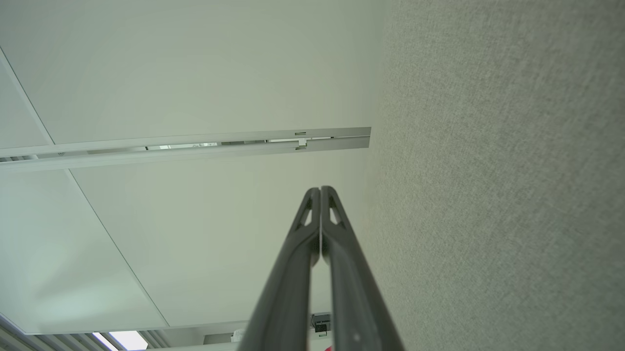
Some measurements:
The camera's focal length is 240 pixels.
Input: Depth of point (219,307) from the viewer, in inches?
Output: 46.3
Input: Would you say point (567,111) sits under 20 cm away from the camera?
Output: yes
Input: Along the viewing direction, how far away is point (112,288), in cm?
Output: 102.3
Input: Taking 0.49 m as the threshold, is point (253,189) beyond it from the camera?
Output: yes
